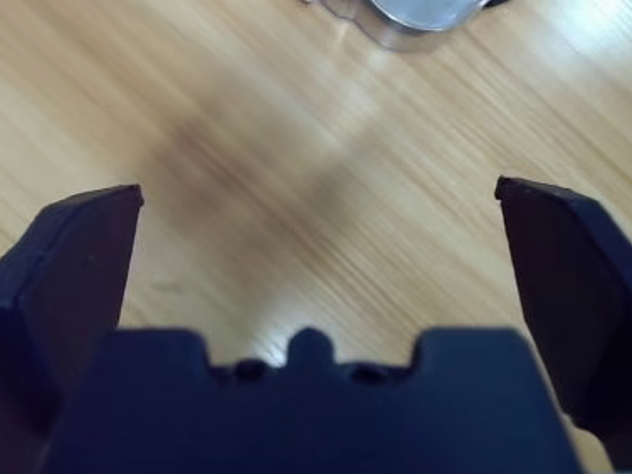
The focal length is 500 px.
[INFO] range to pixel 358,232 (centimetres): 25
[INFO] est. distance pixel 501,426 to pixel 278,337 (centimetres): 20
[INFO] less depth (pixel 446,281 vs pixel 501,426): pixel 501,426
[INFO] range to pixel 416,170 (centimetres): 26
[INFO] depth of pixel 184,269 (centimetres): 23
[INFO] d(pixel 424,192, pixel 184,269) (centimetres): 13
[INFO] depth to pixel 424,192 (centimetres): 26
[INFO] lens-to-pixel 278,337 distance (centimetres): 24
